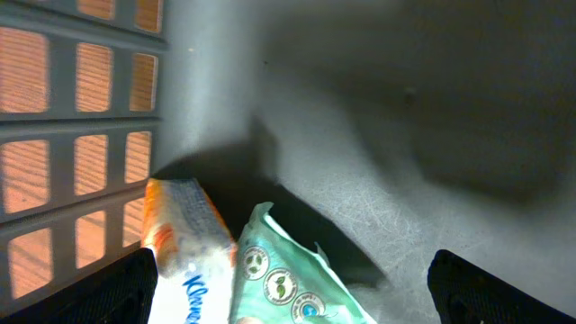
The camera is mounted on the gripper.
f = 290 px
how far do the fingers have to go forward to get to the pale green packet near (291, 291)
Roughly 1.5 cm.
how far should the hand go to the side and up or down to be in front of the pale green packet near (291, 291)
Right 0.1 cm and down 2.9 cm.
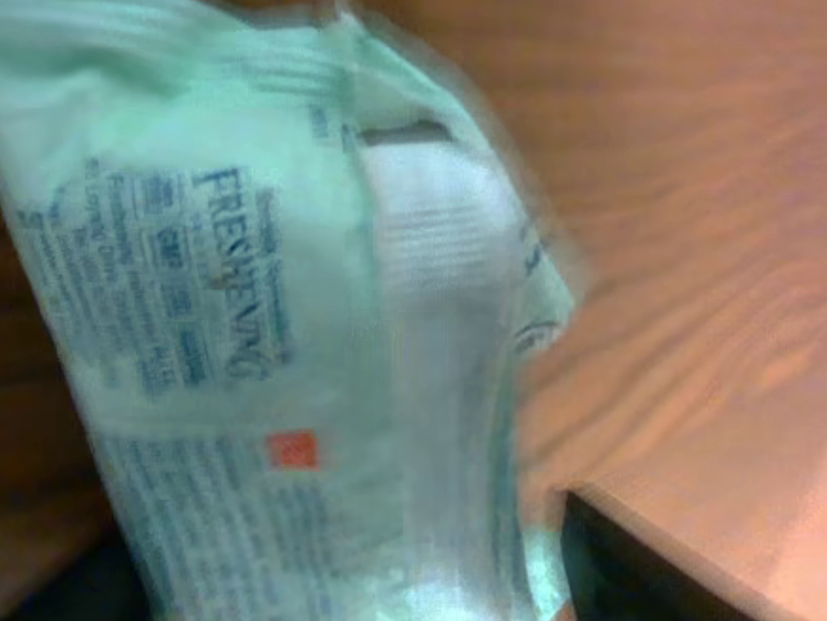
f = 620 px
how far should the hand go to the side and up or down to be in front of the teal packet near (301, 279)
Left 0.4 cm and up 4.5 cm.
